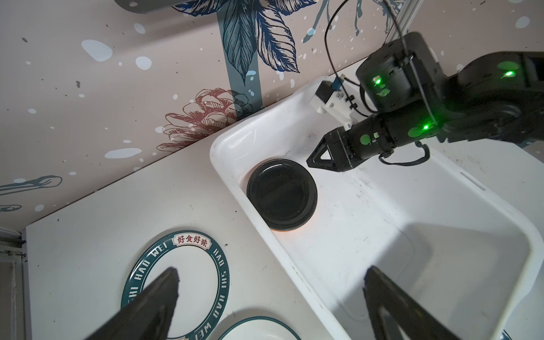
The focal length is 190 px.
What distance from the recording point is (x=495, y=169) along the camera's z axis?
19.17 inches

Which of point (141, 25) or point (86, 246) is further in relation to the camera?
point (86, 246)

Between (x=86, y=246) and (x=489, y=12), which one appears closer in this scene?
(x=86, y=246)

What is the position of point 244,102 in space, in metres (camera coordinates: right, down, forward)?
(-0.075, -0.165, 0.536)

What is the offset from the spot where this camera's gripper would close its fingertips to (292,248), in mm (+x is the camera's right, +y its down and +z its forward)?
(44, 104, 289)

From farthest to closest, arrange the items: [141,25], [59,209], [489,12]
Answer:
[489,12] → [59,209] → [141,25]

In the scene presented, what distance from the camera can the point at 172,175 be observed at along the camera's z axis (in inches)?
17.99

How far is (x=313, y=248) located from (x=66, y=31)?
50.4cm

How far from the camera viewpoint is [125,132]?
15.75 inches

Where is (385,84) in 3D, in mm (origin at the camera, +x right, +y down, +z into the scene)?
(133, -89, 222)

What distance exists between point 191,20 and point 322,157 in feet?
1.107

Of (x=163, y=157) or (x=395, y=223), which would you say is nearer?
(x=395, y=223)

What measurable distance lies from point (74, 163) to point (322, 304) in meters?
0.503

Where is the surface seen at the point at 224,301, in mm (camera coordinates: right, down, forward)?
(-80, 221, 333)

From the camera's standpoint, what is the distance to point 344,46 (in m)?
0.622

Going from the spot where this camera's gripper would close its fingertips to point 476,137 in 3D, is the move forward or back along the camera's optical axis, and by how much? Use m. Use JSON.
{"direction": "forward", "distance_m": 0.107}

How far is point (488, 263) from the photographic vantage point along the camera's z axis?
0.288 m

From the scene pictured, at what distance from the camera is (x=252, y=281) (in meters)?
0.358

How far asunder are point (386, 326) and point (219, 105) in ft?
1.636

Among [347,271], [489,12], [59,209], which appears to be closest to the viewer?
[347,271]

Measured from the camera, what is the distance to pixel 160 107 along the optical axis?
0.409 m

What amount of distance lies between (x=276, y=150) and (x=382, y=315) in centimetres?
39.8

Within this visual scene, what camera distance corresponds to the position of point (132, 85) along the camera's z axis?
0.351m

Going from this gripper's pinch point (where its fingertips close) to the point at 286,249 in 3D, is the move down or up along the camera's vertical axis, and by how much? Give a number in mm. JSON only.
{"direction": "down", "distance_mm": 105}

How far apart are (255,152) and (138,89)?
0.812 feet

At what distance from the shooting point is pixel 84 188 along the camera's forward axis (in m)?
0.427

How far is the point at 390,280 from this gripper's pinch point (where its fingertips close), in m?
0.053
